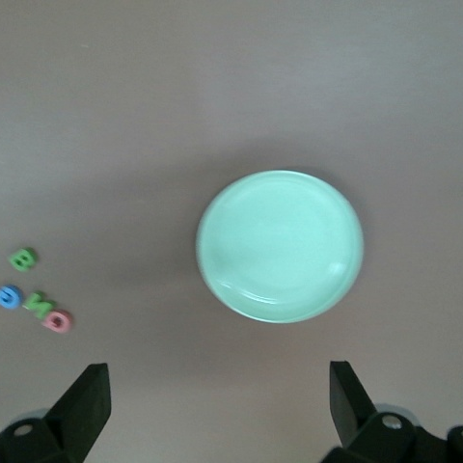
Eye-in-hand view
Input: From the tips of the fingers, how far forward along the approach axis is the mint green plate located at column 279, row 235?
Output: About 31.8 cm along the axis.
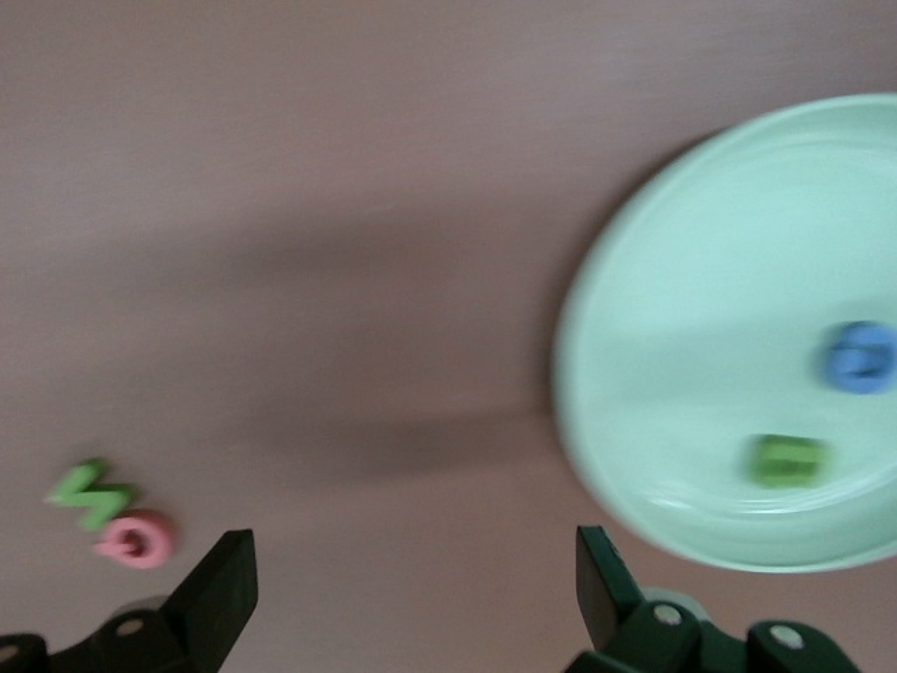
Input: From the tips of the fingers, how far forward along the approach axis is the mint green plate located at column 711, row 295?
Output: About 7.3 cm along the axis.
